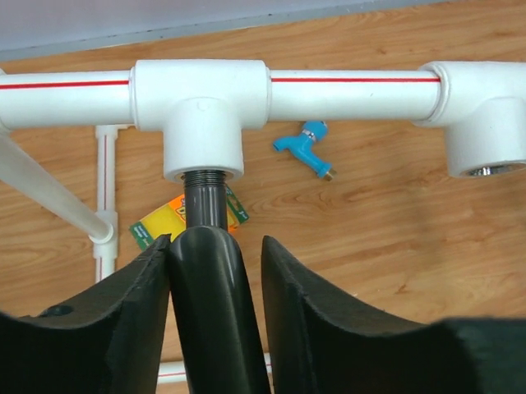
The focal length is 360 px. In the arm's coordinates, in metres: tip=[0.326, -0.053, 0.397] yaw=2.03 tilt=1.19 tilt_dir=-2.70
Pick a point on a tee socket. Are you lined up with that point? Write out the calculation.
Tee socket: at (202, 139)
Spot straight below the gripper: (216, 242)
Gap right in the image ≈ -0.006 m
Gap up in the image ≈ 0.043 m
Image right, in the arm's axes = (cos(yaw), sin(yaw)) = (cos(2.03), sin(2.03)) = (-0.443, 0.896)
Image up, in the arm's axes = (-sin(yaw), cos(yaw)) = (-0.896, -0.443)
Move = gap right × image right + gap up × image up = -0.006 × (-0.443, 0.896) + 0.043 × (-0.896, -0.443) = (-0.036, -0.024) m
Goal = tip + move = (0.326, -0.053) + (-0.036, -0.024) = (0.290, -0.077) m
Distance to move = √((-0.036)² + (-0.024)²) = 0.043 m
Lined up (within 0.02 m)? 0.043 ≥ 0.02, so no
